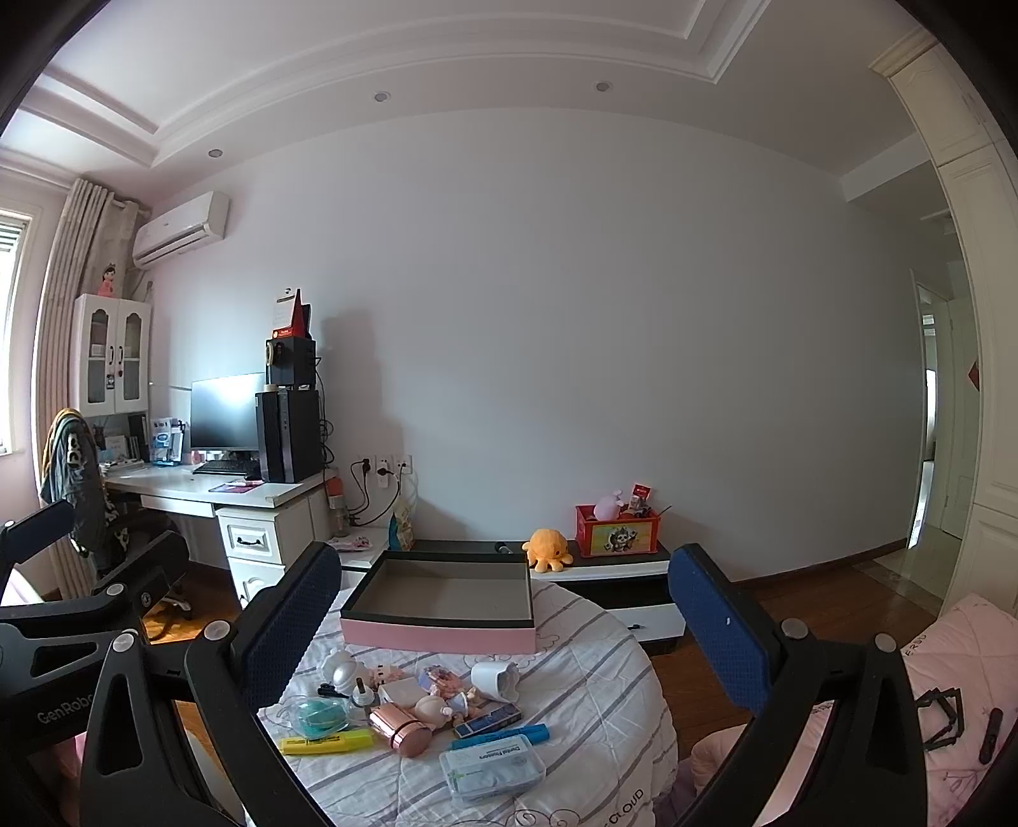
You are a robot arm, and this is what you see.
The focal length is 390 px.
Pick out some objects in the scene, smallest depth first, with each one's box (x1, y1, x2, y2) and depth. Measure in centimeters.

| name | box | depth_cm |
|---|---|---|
| yellow highlighter | [277, 729, 374, 755] | 28.9 |
| rose gold cylinder | [368, 704, 432, 758] | 29.5 |
| clear plastic case | [283, 696, 349, 740] | 30.2 |
| blue marker | [449, 724, 550, 750] | 32.5 |
| white cup | [471, 661, 519, 703] | 39.0 |
| pink cardboard box | [340, 550, 536, 655] | 63.3 |
| black computer tower | [256, 388, 323, 483] | 138.5 |
| orange plush toy | [522, 529, 573, 573] | 143.6 |
| red toy box | [575, 505, 660, 557] | 150.8 |
| computer monitor | [190, 373, 265, 452] | 155.3 |

